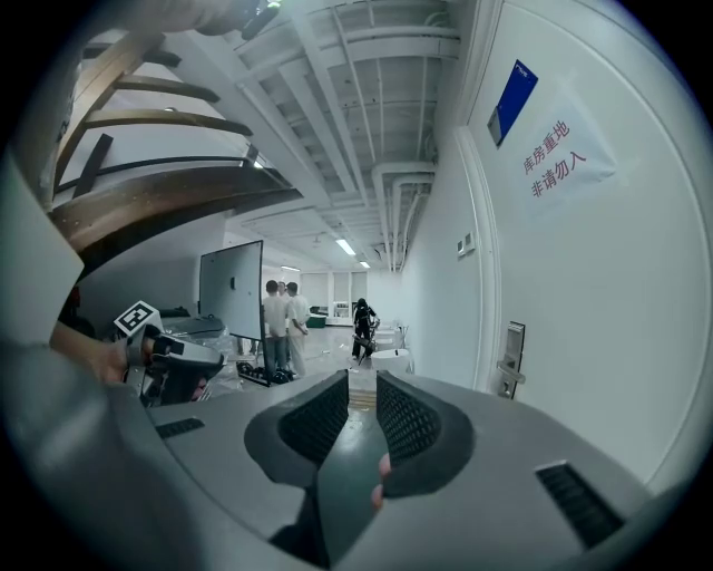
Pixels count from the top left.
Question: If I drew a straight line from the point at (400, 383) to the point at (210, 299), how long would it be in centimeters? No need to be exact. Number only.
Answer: 220

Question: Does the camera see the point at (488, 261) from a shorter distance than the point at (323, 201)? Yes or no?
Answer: Yes.

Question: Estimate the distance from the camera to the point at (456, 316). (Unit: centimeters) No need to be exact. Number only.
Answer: 90

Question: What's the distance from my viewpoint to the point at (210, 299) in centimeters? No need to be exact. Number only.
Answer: 152

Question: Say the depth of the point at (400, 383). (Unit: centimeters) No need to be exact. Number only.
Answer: 9

